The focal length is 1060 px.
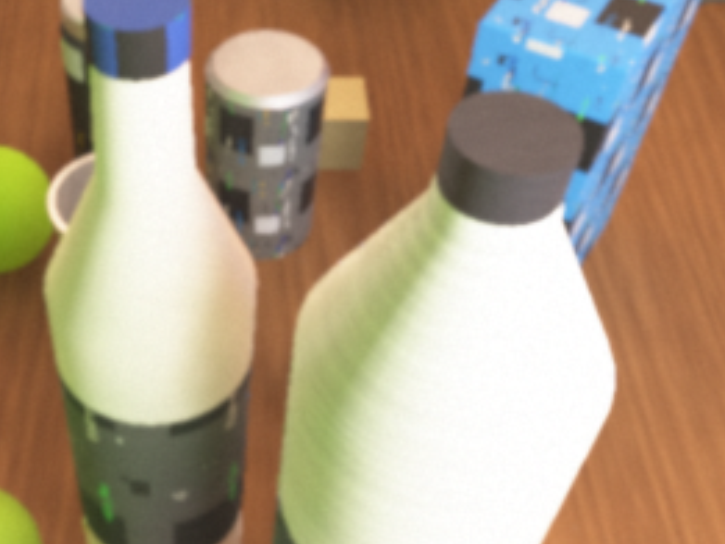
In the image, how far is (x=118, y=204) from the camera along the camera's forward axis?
1.073 ft

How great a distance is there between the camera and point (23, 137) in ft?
2.283

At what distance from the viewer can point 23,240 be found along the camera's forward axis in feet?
1.898

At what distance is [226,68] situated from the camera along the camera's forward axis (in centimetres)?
56.7

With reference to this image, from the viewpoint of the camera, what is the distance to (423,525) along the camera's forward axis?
296 millimetres

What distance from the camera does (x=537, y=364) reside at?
0.893 feet

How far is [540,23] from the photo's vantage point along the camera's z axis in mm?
455

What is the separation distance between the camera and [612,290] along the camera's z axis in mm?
658

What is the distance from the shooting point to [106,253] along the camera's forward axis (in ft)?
1.098
